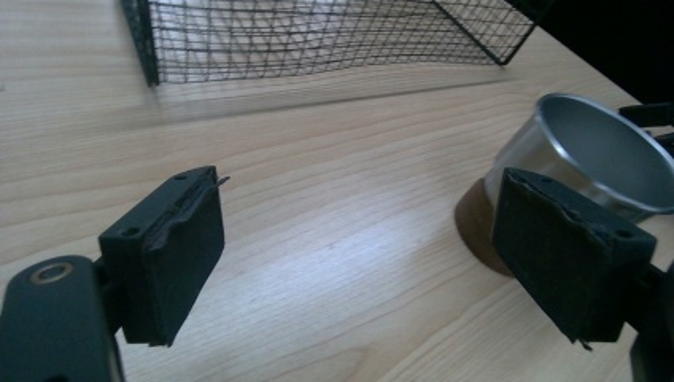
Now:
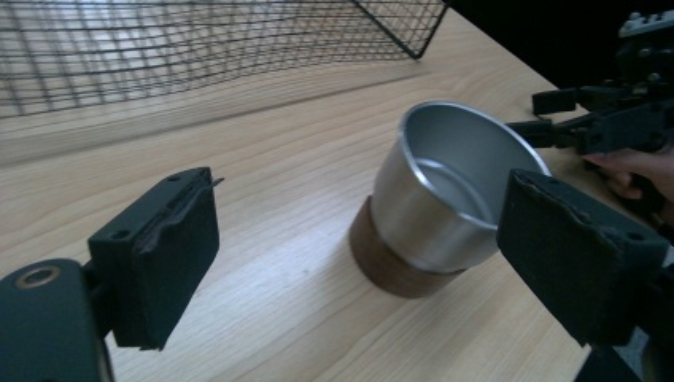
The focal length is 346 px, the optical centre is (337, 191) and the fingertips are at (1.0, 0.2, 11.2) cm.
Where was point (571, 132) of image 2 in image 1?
[672, 145]
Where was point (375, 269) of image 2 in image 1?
[483, 247]
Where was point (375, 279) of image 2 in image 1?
[481, 256]
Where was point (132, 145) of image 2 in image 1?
[266, 116]
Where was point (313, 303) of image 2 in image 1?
[418, 274]
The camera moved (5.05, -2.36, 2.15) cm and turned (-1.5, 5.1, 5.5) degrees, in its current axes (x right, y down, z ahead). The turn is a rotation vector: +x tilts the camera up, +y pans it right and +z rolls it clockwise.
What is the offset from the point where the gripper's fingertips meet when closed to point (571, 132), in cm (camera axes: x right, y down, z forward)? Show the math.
In image 1: (672, 145)
Lens distortion: small
With the camera's turn undone = (672, 145) rotated by (1.5, -5.1, -5.5) degrees = (613, 111)
Parallax in x = 613 − 571 = 42 px
Pixels from centre = 613 − 337 = 276 px
Depth = (focal length × move right − pixels from centre × move ahead) / parallax = (346 × 5.05 − 276 × 2.15) / 42 = (1747.3 − 593.4) / 42 = 1153.9 / 42 = 27.5 cm
Right of the camera ≈ 18.8 cm
Down from the camera ≈ -4.7 cm
From the fingertips = (right, down, depth) − fingertips = (18.8, -4.7, 27.5) − (1.0, 0.2, 11.2) = (17.8, -4.9, 16.3) cm
Would the fingertips close on that exact spot? no
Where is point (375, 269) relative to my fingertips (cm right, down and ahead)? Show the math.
In image 1: (483, 247)
Lens distortion: small
With the camera's turn undone = (483, 247) rotated by (1.5, -5.1, -5.5) degrees = (452, 224)
Parallax in x = 452 − 375 = 77 px
Pixels from centre = 452 − 337 = 115 px
Depth = (focal length × move right − pixels from centre × move ahead) / parallax = (346 × 5.05 − 115 × 2.15) / 77 = (1747.3 − 247.25) / 77 = 1500.05 / 77 = 19.5 cm
Right of the camera = (x − centre x) × depth / focal length = (375 − 337) × 19.5 / 346 = 2.1 cm
Down from the camera = (y − centre y) × depth / focal length = (269 − 191) × 19.5 / 346 = 4.4 cm
From the fingertips = (right, down, depth) − fingertips = (2.1, 4.4, 19.5) − (1.0, 0.2, 11.2) = (1.1, 4.2, 8.3) cm
Would the fingertips close on that exact spot? no
